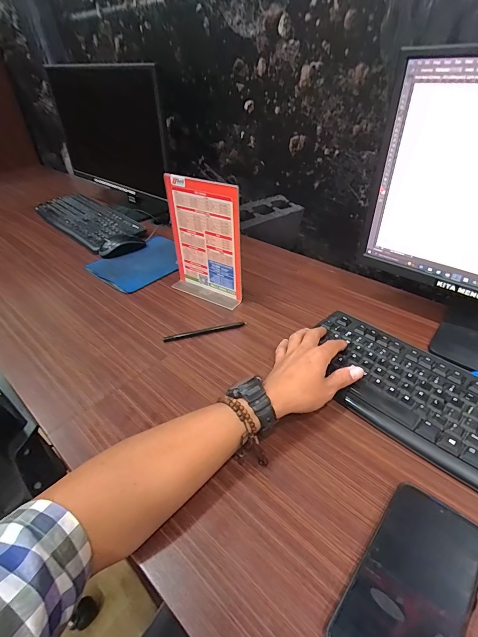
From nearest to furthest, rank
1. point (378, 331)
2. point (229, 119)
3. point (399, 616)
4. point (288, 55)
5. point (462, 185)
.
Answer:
point (399, 616) < point (462, 185) < point (378, 331) < point (288, 55) < point (229, 119)

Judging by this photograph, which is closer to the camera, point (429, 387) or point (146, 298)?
point (429, 387)

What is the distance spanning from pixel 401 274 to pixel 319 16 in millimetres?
468

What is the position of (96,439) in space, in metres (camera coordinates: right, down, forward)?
(-0.182, 0.154, 0.431)

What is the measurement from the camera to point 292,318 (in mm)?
608

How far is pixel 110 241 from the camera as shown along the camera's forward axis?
81.7 centimetres

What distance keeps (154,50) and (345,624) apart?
1107 millimetres

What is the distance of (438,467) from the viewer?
36.0 cm

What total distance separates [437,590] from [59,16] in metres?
1.56

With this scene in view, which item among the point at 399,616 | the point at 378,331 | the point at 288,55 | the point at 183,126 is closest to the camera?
the point at 399,616

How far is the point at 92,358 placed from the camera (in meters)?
0.54

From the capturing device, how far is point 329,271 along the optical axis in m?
0.71

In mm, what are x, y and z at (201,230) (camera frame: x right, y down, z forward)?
(-66, -155, 594)

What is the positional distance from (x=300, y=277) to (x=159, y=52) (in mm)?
668

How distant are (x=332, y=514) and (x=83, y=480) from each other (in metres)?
0.24

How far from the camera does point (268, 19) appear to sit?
0.62 m

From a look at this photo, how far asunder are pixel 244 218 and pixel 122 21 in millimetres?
622

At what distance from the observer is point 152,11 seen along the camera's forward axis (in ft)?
2.61

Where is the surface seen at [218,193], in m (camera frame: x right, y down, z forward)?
(-0.033, -0.198, 0.533)

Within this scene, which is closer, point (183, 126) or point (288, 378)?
point (288, 378)

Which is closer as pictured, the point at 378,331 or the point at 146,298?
the point at 378,331

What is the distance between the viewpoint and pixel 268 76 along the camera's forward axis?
2.184 feet

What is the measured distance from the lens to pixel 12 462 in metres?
0.65
